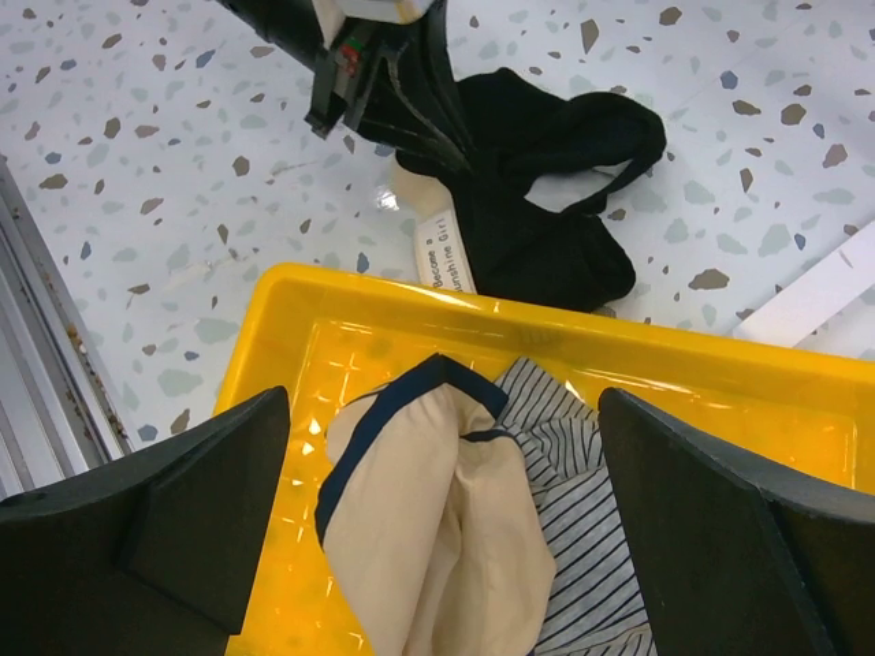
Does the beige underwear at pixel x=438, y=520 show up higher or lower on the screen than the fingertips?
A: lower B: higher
A: lower
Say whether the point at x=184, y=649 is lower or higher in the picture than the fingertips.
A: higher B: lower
B: lower
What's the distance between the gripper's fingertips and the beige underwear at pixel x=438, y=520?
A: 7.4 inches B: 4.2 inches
B: 4.2 inches
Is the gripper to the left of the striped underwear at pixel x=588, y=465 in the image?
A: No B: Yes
B: Yes
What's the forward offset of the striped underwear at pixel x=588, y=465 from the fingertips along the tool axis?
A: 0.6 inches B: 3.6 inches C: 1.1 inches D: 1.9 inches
D: 1.9 inches
